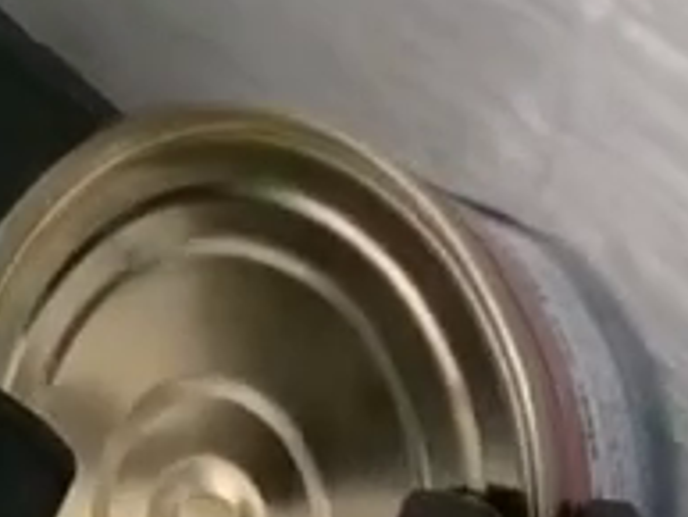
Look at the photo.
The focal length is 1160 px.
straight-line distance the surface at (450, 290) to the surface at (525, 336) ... 8 millimetres.
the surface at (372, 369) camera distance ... 110 millimetres.
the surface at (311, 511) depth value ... 112 millimetres.
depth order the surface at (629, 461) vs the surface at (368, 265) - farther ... The surface at (629, 461).
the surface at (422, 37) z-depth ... 156 millimetres.
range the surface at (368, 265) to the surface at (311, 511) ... 25 millimetres.
